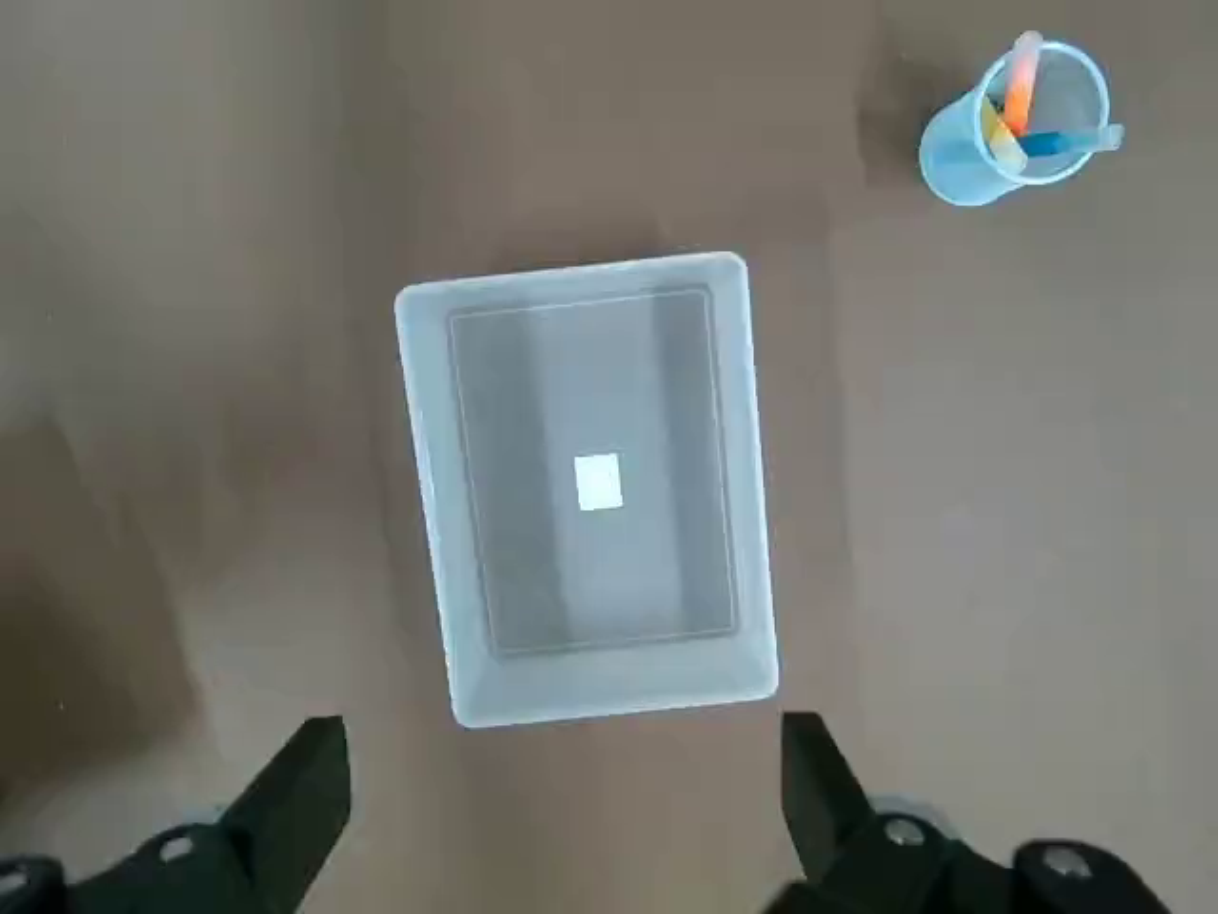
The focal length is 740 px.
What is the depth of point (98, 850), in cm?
66.8
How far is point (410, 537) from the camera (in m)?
0.625
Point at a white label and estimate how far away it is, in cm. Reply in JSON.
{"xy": [598, 484], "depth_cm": 61.8}
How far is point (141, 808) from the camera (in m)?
0.662
